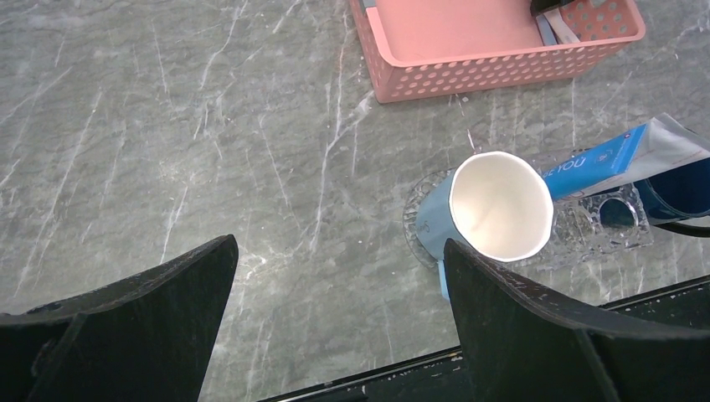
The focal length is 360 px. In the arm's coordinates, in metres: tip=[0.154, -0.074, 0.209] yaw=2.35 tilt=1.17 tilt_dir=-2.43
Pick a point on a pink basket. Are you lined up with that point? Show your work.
Pink basket: at (452, 46)
Spot straight below the gripper: (308, 279)
Gap right in the image ~ 0.157 m
Gap up in the image ~ 0.277 m
Image right, in the arm's axes = (cos(yaw), sin(yaw)) = (cos(2.35), sin(2.35)) = (-0.703, 0.711)
Image up, in the arm's axes = (-sin(yaw), cos(yaw)) = (-0.711, -0.703)
Move = gap right * image right + gap up * image up = 0.157 * (-0.703, 0.711) + 0.277 * (-0.711, -0.703) = (-0.307, -0.083) m
Goal = tip + move = (0.154, -0.074) + (-0.307, -0.083) = (-0.153, -0.157) m
Length of the move = sqrt((-0.307)**2 + (-0.083)**2) = 0.318 m
Lined up (within 0.02 m)? 0.318 >= 0.02, so no
